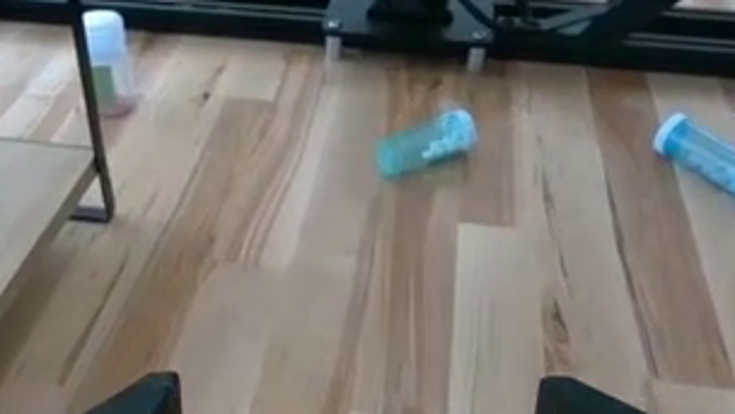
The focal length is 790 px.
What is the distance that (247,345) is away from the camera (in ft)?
1.222

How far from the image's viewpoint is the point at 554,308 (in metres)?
0.403

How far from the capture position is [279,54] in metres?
0.611

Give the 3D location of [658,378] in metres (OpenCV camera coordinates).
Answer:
(0.135, 0.080, 0.370)

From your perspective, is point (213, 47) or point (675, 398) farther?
point (213, 47)

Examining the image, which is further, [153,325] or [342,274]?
[342,274]

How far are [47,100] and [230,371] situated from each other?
0.941 feet

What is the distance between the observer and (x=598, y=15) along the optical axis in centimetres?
59.6

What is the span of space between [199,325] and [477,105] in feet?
0.897

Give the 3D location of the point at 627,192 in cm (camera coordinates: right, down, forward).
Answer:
(15.5, -0.8, 48.8)

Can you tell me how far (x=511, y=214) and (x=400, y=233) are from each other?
0.225 feet

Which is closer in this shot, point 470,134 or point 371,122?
point 470,134

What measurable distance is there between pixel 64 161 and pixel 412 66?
0.283 metres

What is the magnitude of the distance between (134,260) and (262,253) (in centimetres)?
7.0

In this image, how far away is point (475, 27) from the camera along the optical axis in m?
0.601

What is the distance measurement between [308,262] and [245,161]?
105 mm

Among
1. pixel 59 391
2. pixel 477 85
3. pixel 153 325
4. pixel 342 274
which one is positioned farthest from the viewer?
pixel 477 85

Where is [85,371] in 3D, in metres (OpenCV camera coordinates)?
(-0.132, 0.077, 0.352)

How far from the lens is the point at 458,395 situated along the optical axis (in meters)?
0.354

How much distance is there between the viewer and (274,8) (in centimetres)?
63.7

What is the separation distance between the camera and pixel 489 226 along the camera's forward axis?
45.5 cm

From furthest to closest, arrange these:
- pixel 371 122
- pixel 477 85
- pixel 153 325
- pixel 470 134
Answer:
pixel 477 85, pixel 371 122, pixel 470 134, pixel 153 325

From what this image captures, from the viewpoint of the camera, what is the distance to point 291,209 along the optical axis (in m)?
0.459
